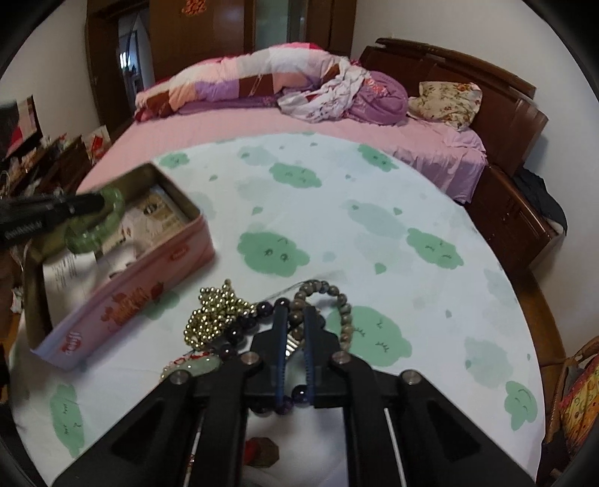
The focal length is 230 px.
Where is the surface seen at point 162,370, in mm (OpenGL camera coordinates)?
(-94, -83, -132)

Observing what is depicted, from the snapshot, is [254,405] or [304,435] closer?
[254,405]

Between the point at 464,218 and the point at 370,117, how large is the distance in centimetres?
84.8

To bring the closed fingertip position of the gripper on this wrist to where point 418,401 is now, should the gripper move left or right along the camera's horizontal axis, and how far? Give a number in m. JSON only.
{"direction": "right", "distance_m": 0.035}

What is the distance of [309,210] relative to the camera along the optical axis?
9.29 inches

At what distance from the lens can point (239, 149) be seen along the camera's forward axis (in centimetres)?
31.5

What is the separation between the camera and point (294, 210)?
0.236 meters

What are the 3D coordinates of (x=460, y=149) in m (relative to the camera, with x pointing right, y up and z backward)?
(0.851, 0.536, -0.834)

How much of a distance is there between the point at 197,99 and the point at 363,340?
47.03 inches

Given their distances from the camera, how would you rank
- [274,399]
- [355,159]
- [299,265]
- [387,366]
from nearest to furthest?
[274,399]
[387,366]
[299,265]
[355,159]

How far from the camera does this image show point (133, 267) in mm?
135

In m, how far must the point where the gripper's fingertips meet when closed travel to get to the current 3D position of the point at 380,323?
0.076

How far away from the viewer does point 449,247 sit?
0.208m

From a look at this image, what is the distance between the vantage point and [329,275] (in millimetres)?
190

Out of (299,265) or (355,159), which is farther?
(355,159)

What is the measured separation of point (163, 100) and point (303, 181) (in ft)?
3.665

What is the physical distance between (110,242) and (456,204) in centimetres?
43.9

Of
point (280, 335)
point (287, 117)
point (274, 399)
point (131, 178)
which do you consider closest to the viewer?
point (274, 399)

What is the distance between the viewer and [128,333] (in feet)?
0.477

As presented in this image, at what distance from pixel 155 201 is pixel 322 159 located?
0.225 m

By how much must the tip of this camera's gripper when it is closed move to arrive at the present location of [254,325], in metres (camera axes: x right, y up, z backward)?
(-0.028, -0.014, -0.029)

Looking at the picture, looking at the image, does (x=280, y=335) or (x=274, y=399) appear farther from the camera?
(x=280, y=335)

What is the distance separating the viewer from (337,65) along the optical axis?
80.8 cm

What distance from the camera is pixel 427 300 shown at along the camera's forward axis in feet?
0.566

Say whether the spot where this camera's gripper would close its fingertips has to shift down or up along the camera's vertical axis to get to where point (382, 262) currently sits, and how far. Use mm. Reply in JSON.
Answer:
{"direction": "up", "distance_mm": 31}

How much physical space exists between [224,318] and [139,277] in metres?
0.073

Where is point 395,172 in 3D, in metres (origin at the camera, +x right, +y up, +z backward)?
(0.144, 0.117, -0.284)
